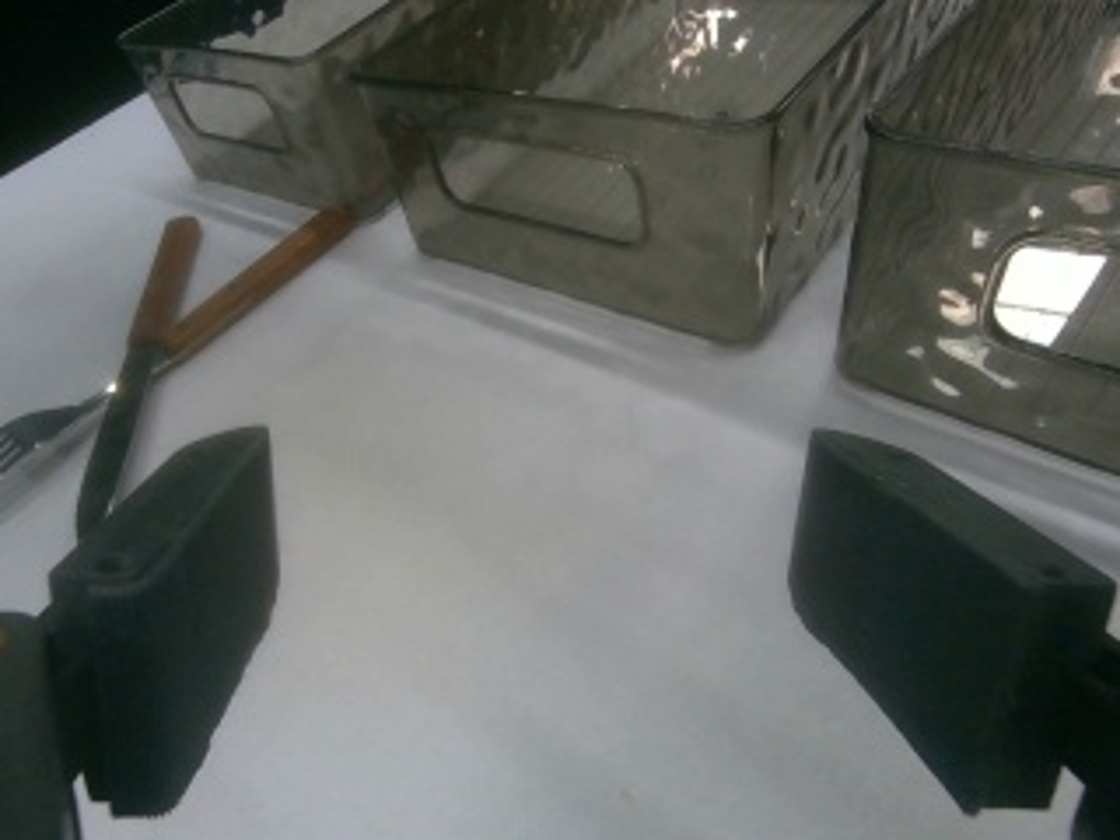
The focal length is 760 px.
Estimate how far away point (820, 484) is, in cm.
9.3
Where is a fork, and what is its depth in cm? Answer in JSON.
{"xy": [29, 446], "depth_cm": 27.3}
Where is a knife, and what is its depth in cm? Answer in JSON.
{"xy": [173, 260], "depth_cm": 34.6}
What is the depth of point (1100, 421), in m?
0.171
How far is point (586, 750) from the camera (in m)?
0.170
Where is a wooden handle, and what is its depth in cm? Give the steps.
Position in the image: (323, 232)
Opposite edges: (168, 352), (344, 214)
Span in the image = √((344 - 168)² + (352 - 214)²) = 224 px
True span ≈ 9.8 cm
Distance = focal length · true span / span in the image = 760 · 9.8 / 224 = 33.3 cm
